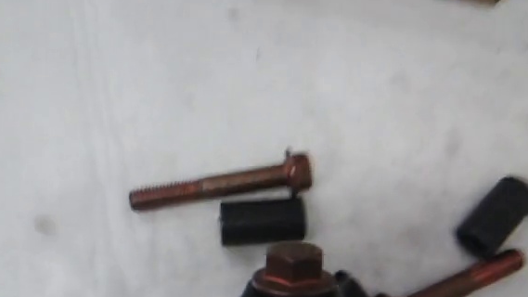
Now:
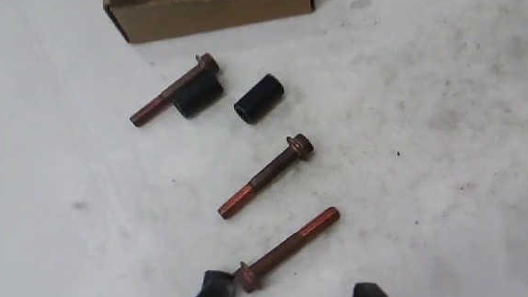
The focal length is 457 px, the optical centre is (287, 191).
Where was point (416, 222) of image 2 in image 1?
out of view
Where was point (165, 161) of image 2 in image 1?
[240, 132]
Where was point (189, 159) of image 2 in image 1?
[284, 142]
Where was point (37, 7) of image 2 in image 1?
out of view
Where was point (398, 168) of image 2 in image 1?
out of view
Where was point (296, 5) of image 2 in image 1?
out of view
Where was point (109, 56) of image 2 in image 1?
out of view
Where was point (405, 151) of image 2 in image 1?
out of view
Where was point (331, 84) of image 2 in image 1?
out of view
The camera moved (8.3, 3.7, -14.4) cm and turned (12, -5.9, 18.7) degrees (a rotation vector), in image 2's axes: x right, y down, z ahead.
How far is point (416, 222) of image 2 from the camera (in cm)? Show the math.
Same point in image 1: out of view, so can't triangulate
Depth by eye ≈ 27.7 cm
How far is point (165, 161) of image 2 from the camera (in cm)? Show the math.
Same point in image 1: (240, 132)
Lens distortion: small
With the camera's turn undone = (240, 132) rotated by (-12, 5.9, -18.7) degrees = (286, 237)
Disparity in x = 286 - 165 = 121 px
Pixels from centre = 286 - 287 = -1 px
Depth = (focal length × move right - pixels from centre × move ahead) / disparity = (457 × 8.3 - (-1) × (-14.4)) / 121 = (3793.1 - 14.4) / 121 = 3778.7 / 121 = 31.2 cm
